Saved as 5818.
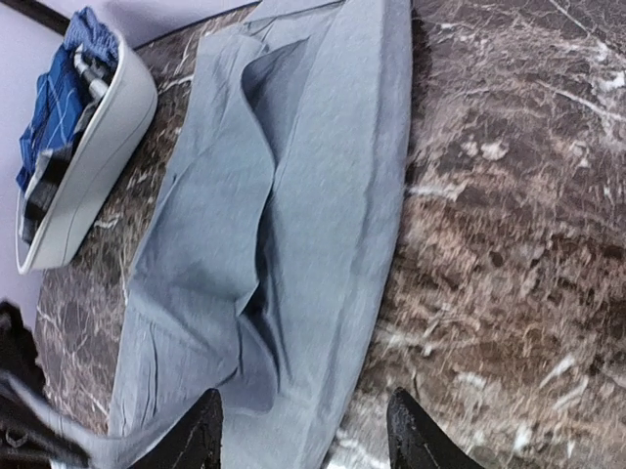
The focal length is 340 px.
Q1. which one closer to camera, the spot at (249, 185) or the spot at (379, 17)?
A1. Comparing how far the spot at (249, 185) and the spot at (379, 17) are from the camera, the nearer is the spot at (379, 17).

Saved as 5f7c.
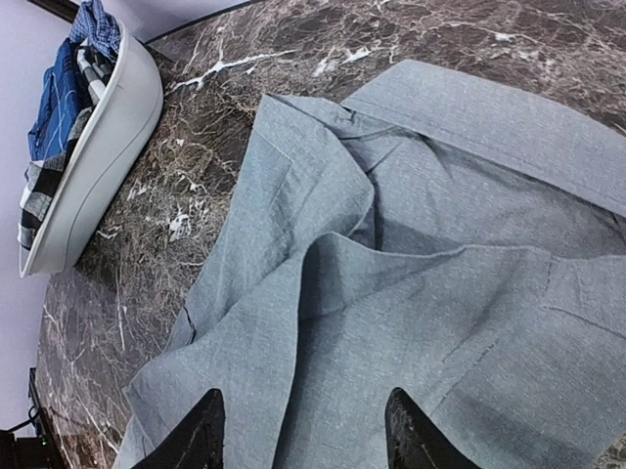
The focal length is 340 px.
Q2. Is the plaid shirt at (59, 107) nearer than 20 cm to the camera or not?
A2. no

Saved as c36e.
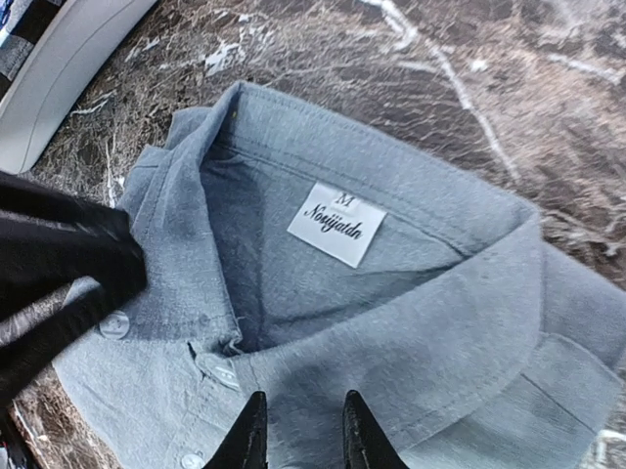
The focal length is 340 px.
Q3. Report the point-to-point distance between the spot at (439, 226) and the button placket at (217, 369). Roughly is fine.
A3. The segment joining the spot at (439, 226) and the button placket at (217, 369) has a length of 10 cm.

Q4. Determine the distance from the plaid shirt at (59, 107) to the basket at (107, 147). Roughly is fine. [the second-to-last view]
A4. The vector from the plaid shirt at (59, 107) to the basket at (107, 147) has a length of 12 cm.

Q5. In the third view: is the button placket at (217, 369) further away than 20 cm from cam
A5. no

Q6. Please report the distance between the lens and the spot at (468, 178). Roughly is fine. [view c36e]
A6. Looking through the camera, the spot at (468, 178) is about 11 cm away.

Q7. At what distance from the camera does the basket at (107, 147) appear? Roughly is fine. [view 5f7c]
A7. Relative to the camera, the basket at (107, 147) sits at a depth of 30 cm.

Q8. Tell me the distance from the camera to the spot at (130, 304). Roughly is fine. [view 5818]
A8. Measured from the camera, the spot at (130, 304) is 30 cm away.

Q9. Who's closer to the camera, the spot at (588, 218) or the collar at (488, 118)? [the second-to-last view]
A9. In the depth comparison of the spot at (588, 218) and the collar at (488, 118), the closer one is the spot at (588, 218).

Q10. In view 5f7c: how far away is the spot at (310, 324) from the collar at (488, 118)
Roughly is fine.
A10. The collar at (488, 118) and the spot at (310, 324) sit about 14 cm from each other.

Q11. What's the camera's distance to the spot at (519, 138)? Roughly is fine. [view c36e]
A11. The distance from the camera to the spot at (519, 138) is 13 cm.

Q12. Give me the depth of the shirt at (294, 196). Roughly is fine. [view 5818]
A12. Relative to the camera, the shirt at (294, 196) sits at a depth of 21 cm.

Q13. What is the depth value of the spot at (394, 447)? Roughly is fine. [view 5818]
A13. Measured from the camera, the spot at (394, 447) is 8 cm away.

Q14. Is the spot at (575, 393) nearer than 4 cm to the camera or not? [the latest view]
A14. no

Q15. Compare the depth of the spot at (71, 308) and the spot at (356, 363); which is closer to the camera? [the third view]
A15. Between the spot at (356, 363) and the spot at (71, 308), the nearer to the camera turns out to be the spot at (71, 308).

